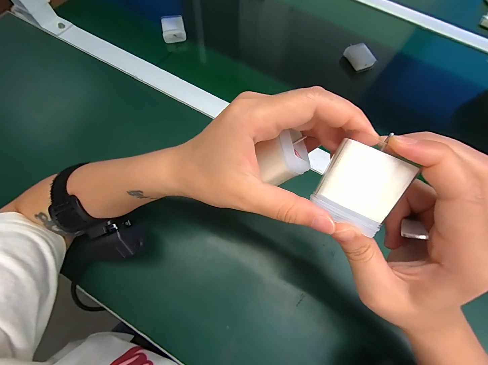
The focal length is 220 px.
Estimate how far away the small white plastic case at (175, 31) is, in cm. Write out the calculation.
Edge pixels: (173, 15), (173, 43)
True span ≈ 5.4 cm
Span in the image = 43 - 15 = 28 px
Depth = focal length × true span / span in the image = 220 × 5.4 / 28 = 42.4 cm
